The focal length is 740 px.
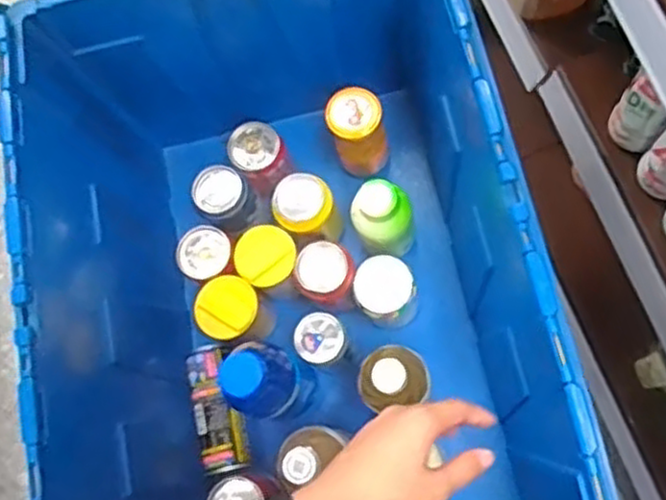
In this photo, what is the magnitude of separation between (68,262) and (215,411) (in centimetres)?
21.7

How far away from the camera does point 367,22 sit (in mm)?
778

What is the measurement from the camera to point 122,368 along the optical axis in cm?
80.5

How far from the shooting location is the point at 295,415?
2.697 ft

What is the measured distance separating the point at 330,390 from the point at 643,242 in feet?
1.334

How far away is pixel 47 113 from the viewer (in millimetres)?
666

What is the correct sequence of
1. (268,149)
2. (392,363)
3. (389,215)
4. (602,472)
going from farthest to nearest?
1. (268,149)
2. (389,215)
3. (392,363)
4. (602,472)

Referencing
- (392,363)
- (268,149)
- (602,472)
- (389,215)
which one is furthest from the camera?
(268,149)

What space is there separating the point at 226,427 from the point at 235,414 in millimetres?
16

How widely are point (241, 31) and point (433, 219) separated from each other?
11.84 inches

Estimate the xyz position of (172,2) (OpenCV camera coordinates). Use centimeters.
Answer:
(-15.2, -23.5, 70.7)

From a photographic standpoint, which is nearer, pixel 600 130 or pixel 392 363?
pixel 392 363

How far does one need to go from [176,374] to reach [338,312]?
0.203 metres

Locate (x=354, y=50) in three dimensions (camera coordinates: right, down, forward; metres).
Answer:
(0.024, -0.220, 0.810)

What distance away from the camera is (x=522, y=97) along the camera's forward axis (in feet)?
3.411

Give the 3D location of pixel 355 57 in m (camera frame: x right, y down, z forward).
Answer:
(0.025, -0.214, 0.818)

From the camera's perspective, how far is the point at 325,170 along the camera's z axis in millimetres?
888

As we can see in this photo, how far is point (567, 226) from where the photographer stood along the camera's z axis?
110.5 centimetres

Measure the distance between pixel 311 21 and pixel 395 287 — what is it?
0.290 m

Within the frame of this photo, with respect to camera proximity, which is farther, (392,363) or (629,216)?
(629,216)

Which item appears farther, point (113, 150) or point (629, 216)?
point (629, 216)

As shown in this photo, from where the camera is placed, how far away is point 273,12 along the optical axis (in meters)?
0.747

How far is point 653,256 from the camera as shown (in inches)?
33.73
